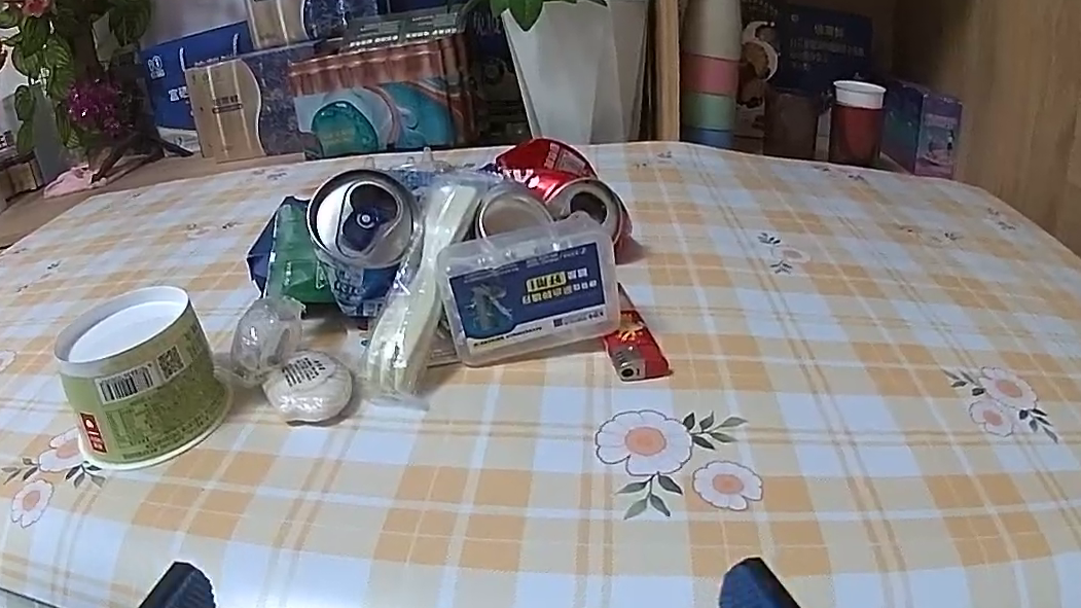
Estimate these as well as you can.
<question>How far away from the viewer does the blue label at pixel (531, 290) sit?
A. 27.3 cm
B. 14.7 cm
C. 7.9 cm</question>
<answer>A.</answer>
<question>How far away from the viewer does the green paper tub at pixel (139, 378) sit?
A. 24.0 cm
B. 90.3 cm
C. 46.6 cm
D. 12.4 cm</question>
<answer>A.</answer>
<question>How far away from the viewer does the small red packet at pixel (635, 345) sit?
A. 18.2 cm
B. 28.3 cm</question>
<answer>B.</answer>
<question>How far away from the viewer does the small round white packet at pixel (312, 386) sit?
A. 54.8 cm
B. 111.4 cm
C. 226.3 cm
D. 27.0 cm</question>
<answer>D.</answer>
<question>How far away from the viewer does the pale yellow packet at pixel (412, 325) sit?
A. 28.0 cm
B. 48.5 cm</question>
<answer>A.</answer>
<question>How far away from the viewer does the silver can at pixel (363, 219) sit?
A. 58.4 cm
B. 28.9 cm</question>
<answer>B.</answer>
